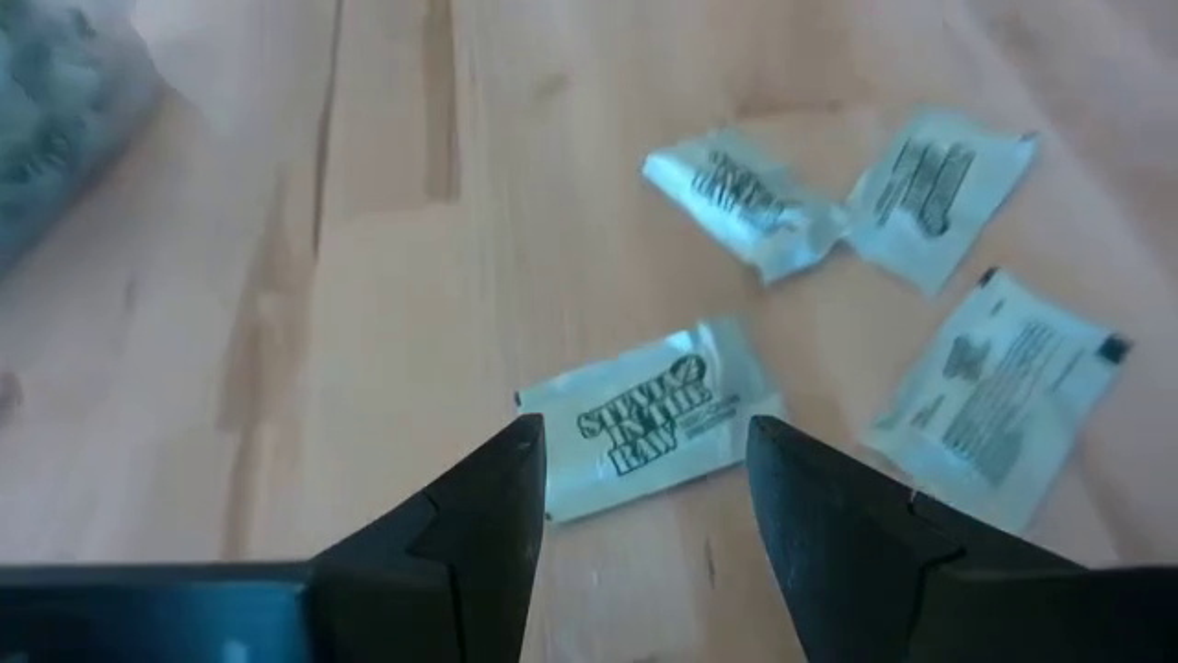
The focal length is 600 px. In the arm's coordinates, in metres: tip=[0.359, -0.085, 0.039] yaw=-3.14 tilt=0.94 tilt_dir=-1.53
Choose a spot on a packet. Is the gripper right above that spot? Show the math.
Packet: pixel (648, 413)
Where the gripper would land: (647, 488)
Gap right in the image ≈ 0.001 m
Gap up in the image ≈ 0.018 m
Image right, in the arm's axes = (cos(yaw), sin(yaw)) = (cos(-3.14), sin(-3.14)) = (-1.000, -0.002)
Image up, in the arm's axes = (-sin(yaw), cos(yaw)) = (0.002, -1.000)
Move = gap right × image right + gap up × image up = 0.001 × (-1.000, -0.002) + 0.018 × (0.002, -1.000) = (-0.001, -0.018) m
New position = tip + move = (0.359, -0.085) + (-0.001, -0.018) = (0.358, -0.103) m
Distance to move = √((-0.001)² + (-0.018)²) = 0.018 m
Lined up (within 0.02 m)? 0.018 < 0.02, so yes
